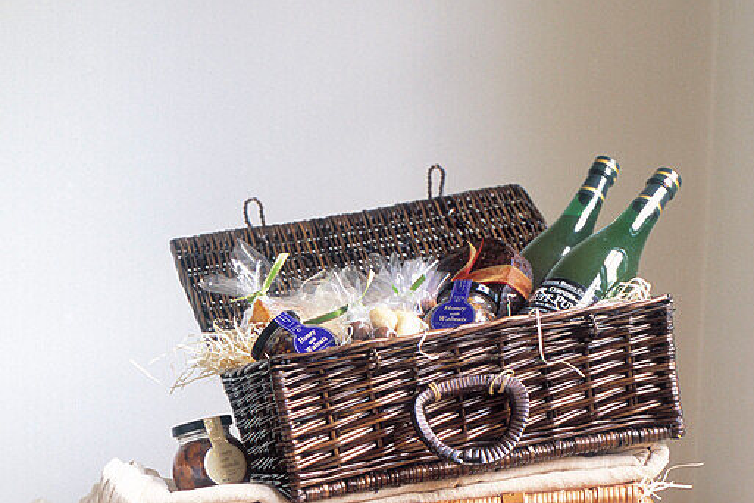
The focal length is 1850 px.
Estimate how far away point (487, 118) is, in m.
2.203
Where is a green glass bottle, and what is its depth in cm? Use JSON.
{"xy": [607, 252], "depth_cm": 165.6}
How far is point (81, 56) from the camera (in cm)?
221.1
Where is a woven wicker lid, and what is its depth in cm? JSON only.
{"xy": [356, 240], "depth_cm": 173.3}
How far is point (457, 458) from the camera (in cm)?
147.5
